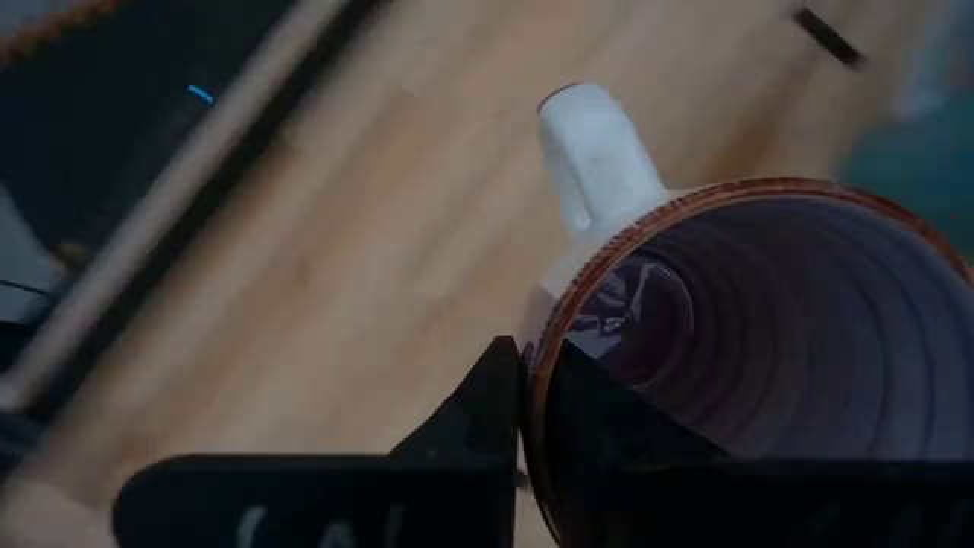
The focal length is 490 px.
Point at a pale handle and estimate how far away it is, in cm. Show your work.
Position in the image: (600, 166)
Edges: (549, 173), (637, 135)
Size in the image = sqrt((637 - 549)^2 + (173 - 135)^2) = 96 px
Actual size: about 2.1 cm
Depth = focal length * actual size / size in the image = 490 * 2.1 / 96 = 10.7 cm
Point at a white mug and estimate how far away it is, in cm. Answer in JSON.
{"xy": [810, 360], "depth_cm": 12.5}
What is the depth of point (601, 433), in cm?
6.5
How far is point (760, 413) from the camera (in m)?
0.134
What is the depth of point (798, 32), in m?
0.354
